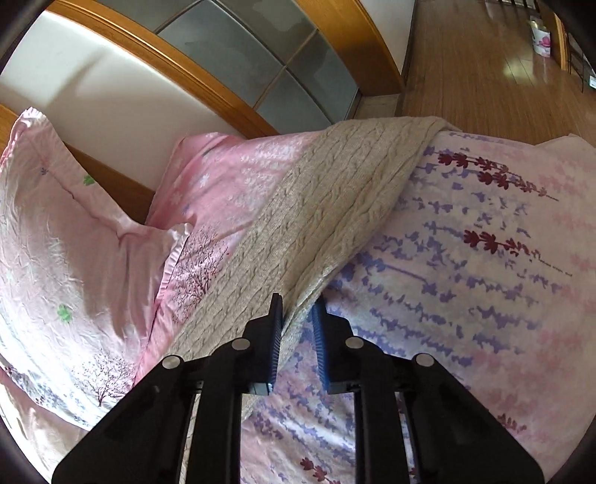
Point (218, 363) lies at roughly 67 millimetres from the camera.
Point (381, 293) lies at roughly 108 millimetres from the camera.
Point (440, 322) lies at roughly 84 millimetres from the camera.
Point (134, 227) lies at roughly 254 millimetres from the camera.
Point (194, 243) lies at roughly 247 millimetres from the camera.
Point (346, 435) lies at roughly 84 millimetres from the camera.
